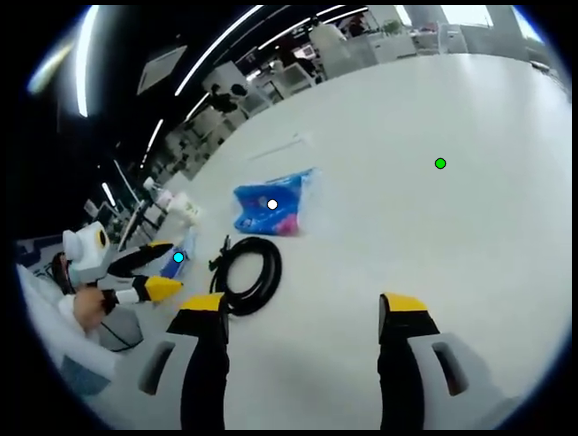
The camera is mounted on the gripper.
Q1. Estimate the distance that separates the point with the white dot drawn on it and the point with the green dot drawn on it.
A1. Around 23.0 cm, point to point.

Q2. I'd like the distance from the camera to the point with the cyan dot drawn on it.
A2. The camera is 34.5 cm from the point with the cyan dot drawn on it.

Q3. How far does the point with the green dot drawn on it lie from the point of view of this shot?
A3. About 16.5 cm.

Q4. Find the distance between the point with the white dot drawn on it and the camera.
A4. That's 26.9 cm.

